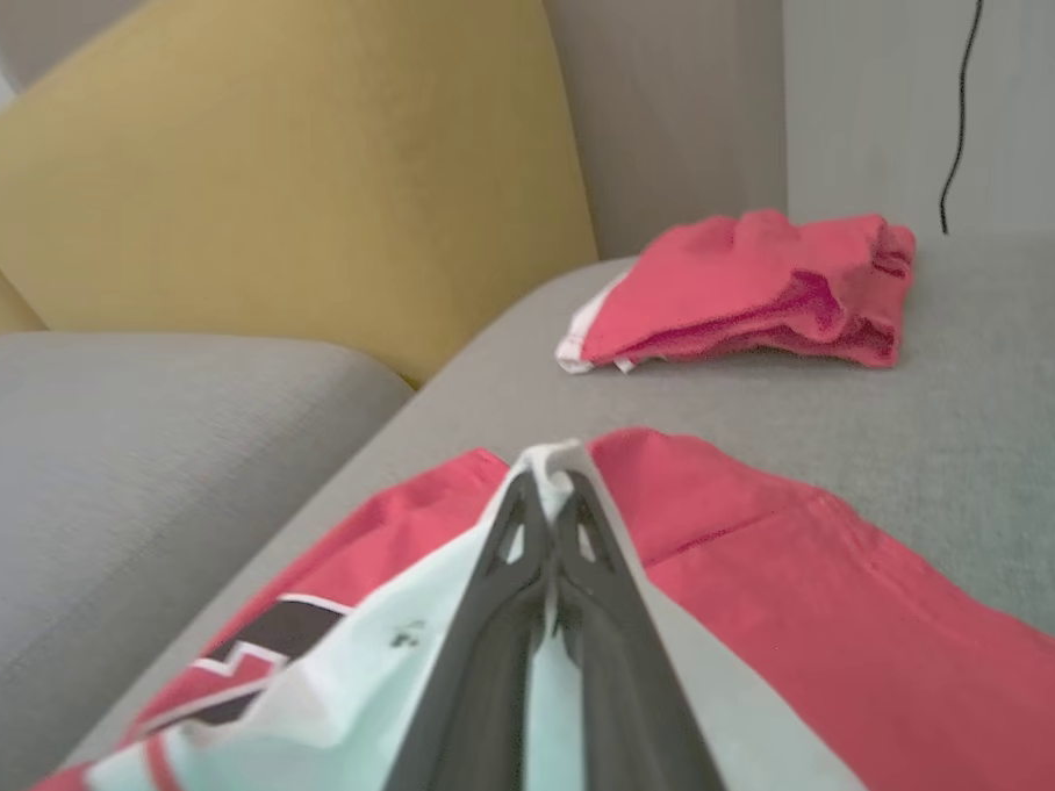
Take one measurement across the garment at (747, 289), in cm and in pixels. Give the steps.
Real size: about 16.1 cm
Endpoints: (600, 292), (909, 287)
Apparent size = sqrt((909 - 600)^2 + (292 - 287)^2) = 309 px
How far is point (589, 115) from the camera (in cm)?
65.0
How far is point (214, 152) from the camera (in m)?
0.542
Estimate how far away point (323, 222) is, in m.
0.529
